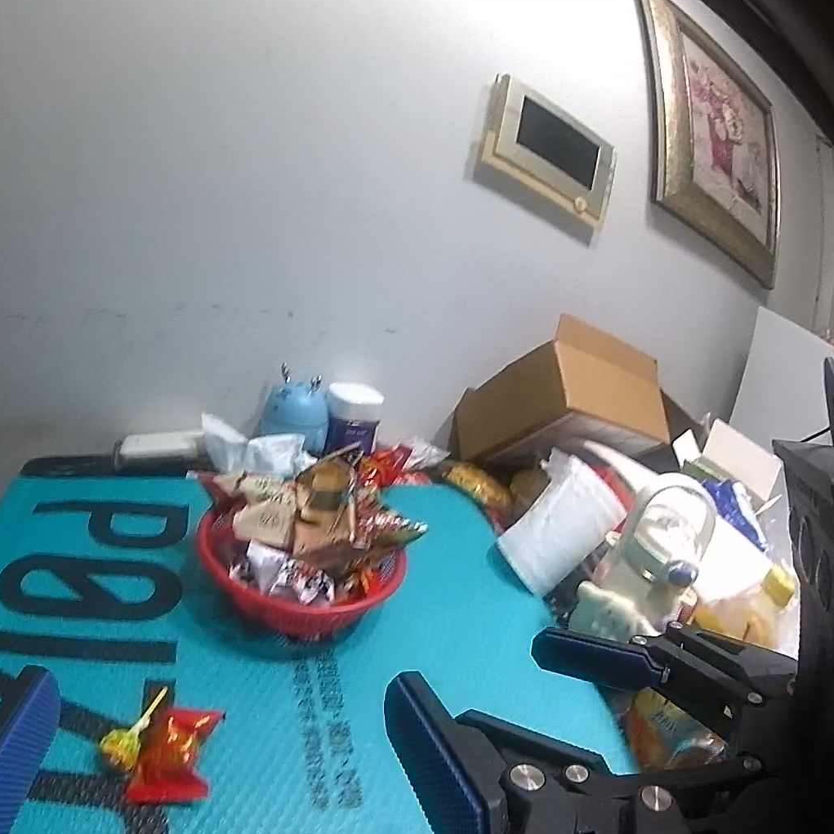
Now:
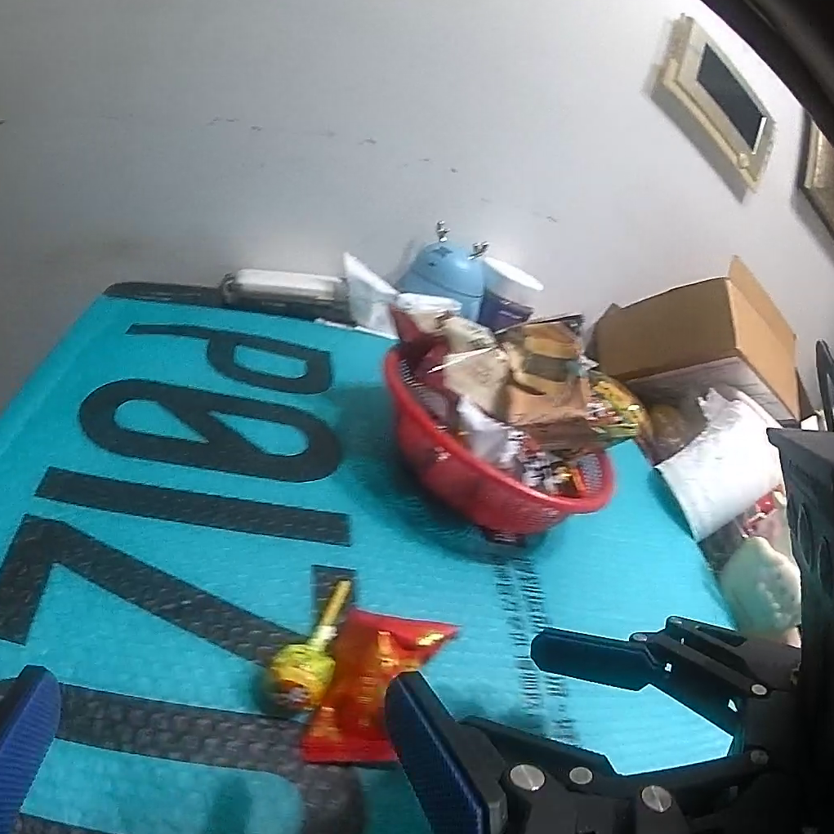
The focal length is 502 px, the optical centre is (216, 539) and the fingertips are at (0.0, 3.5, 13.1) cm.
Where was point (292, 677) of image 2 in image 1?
[109, 750]
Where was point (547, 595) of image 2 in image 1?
[344, 678]
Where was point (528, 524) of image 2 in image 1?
[318, 627]
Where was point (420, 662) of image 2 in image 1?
[197, 739]
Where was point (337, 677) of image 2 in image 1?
[144, 749]
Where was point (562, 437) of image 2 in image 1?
[334, 557]
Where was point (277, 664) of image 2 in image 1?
[102, 743]
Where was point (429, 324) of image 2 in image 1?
[231, 486]
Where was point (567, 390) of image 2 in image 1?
[337, 518]
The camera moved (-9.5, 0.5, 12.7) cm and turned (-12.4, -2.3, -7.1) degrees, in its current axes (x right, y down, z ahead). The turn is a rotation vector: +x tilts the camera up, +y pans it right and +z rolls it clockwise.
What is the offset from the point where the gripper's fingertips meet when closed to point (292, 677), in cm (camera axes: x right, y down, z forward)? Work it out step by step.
In image 1: (109, 750)
Lens distortion: too large to triangulate
Depth ≈ 18.5 cm
Right of the camera ≈ 2.9 cm
Down from the camera ≈ 5.3 cm
Offset = (right, down, depth) − fingertips = (2.9, 5.3, 18.5) − (0.0, 3.5, 13.1) = (2.9, 1.8, 5.4) cm
Would closing now pinch that exact spot? no
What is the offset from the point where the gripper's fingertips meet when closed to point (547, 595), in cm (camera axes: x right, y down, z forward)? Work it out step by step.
In image 1: (344, 678)
Lens distortion: too large to triangulate
Depth ≈ 25.3 cm
Right of the camera ≈ 19.9 cm
Down from the camera ≈ 3.4 cm
Offset = (right, down, depth) − fingertips = (19.9, 3.4, 25.3) − (0.0, 3.5, 13.1) = (19.9, -0.1, 12.2) cm
Would closing now pinch that exact spot? no
